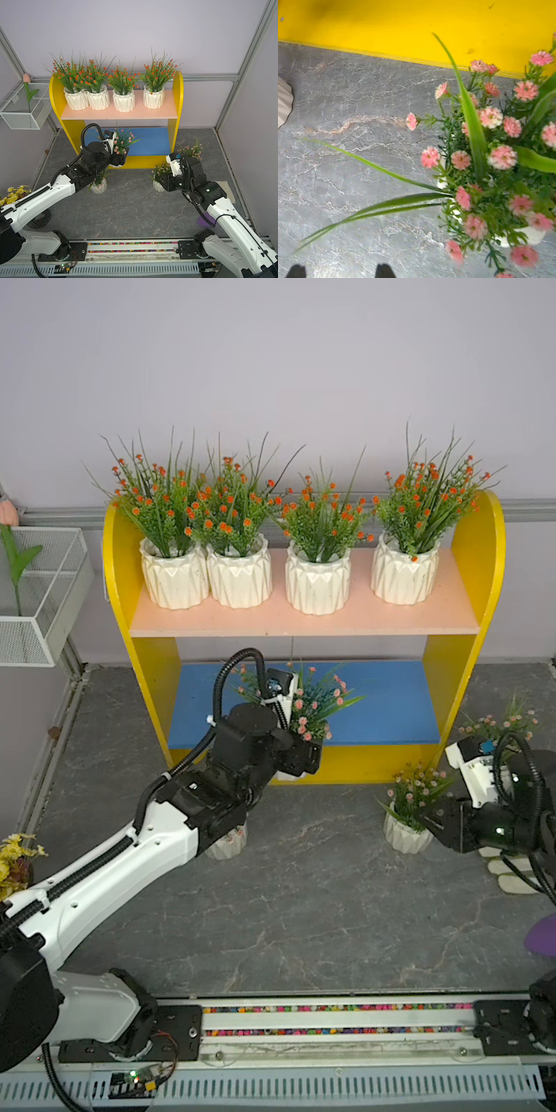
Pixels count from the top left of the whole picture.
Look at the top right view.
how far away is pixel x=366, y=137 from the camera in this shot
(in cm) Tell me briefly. 33.9 cm or so.
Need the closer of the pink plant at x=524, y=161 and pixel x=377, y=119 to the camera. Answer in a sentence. The pink plant at x=524, y=161 is nearer.
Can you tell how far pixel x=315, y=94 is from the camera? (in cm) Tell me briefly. About 38.2 cm.
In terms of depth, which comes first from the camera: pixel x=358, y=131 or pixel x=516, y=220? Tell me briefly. Looks like pixel x=516, y=220.
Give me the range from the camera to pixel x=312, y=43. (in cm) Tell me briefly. 40.3 cm or so.
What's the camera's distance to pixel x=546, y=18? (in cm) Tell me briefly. Roughly 31.1 cm from the viewpoint.
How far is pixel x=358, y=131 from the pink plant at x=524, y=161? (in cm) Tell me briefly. Approximately 22.4 cm.
